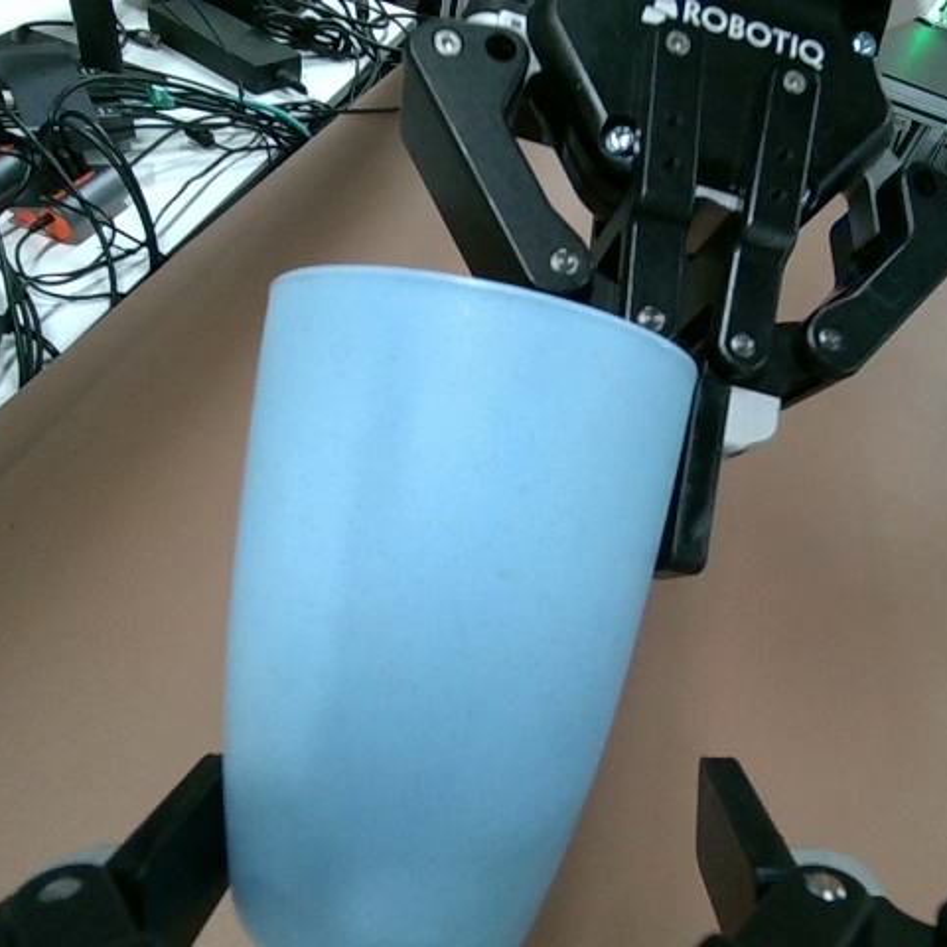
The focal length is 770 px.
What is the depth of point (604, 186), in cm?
15.5
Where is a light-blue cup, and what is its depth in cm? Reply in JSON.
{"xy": [464, 452], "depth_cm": 10.3}
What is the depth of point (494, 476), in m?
0.104
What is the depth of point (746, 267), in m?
0.146
